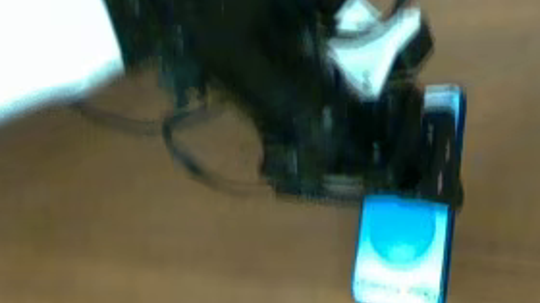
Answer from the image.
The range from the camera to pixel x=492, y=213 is 487mm.
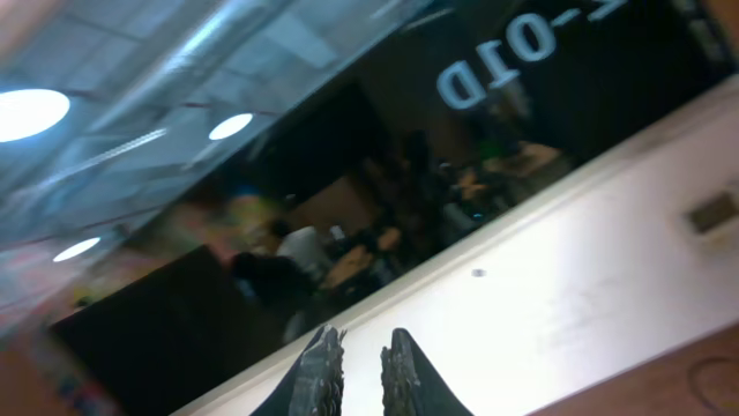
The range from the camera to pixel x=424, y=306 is 787mm.
